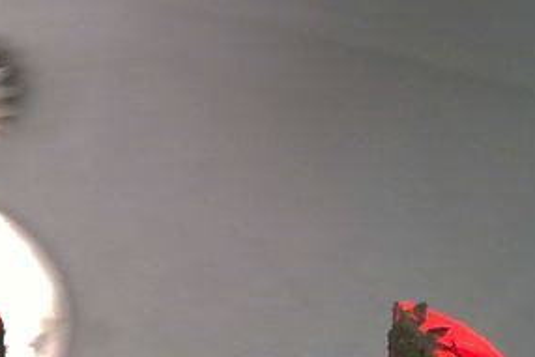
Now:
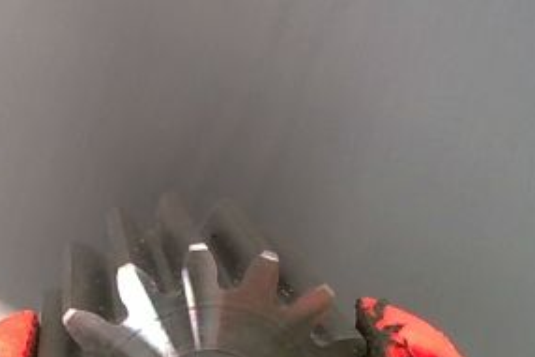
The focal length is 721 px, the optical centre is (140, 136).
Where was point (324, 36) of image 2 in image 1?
out of view
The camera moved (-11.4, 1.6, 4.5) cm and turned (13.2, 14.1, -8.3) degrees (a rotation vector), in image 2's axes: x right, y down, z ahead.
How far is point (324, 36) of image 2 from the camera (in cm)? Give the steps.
Match in image 1: out of view, so can't triangulate
Depth ≈ 22.2 cm
